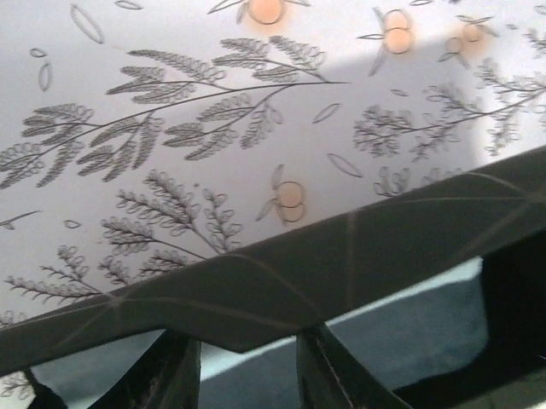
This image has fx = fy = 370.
Check the photo: how much farther is the point at (488, 103) than the point at (255, 182)?
22 mm
Distance of the point at (72, 388) from the lens?
108 mm
How far does the camera sit from the point at (364, 106)?
129 mm
Is the gap between the camera and the point at (432, 17) smaller than 61 mm? Write 1 for yes and 0 for no.
0
What's the z-distance of the point at (307, 280) from the camera?
65 mm
What's the range from the camera to the point at (60, 82)?
102 mm
How far are the point at (72, 388) and the point at (432, 17) from each other?
172 mm
